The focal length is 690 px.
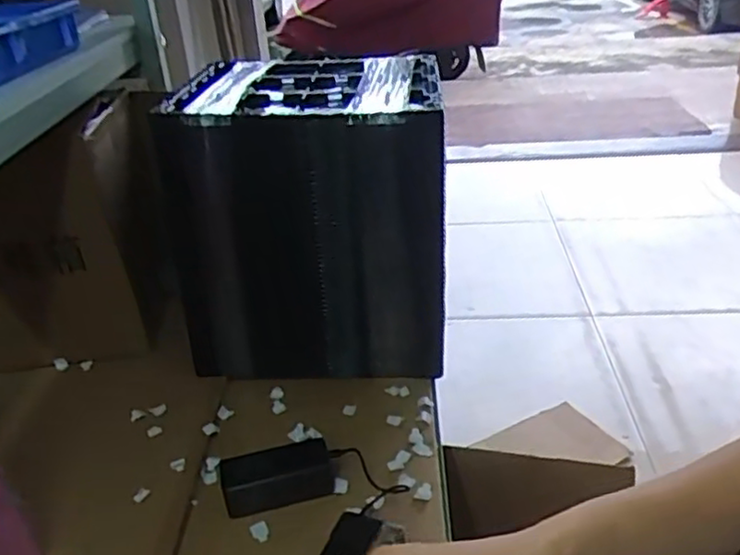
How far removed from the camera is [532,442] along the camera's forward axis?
184.4cm

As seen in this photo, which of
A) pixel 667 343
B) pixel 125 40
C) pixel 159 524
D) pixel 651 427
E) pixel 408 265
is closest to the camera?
pixel 159 524

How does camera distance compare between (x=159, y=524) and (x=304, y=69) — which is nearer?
(x=159, y=524)

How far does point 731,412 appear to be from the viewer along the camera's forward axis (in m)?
1.910

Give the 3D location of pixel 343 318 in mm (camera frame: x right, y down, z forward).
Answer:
(-37, 57, 968)

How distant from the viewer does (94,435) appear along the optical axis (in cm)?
90.8

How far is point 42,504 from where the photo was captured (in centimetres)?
80.7

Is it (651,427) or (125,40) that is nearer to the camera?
(125,40)

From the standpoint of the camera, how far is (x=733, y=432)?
1852 millimetres

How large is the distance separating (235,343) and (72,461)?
25.4cm

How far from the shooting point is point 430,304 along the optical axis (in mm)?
971

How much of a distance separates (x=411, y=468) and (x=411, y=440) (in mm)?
50

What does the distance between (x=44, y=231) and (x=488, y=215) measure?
6.723 feet

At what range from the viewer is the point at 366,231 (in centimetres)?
90.5

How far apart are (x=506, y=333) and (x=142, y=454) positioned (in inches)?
59.22

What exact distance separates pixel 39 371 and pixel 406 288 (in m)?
0.559

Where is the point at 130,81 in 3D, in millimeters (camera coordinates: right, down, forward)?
(-370, -303, 1072)

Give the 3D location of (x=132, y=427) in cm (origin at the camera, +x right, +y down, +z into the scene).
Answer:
(-31.4, 19.8, 91.6)

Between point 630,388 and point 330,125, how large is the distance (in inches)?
57.89

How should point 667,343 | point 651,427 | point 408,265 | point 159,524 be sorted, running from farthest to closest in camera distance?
1. point 667,343
2. point 651,427
3. point 408,265
4. point 159,524

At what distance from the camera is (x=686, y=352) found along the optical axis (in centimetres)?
209.9

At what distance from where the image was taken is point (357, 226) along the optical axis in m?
0.899

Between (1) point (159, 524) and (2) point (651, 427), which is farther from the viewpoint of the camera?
(2) point (651, 427)
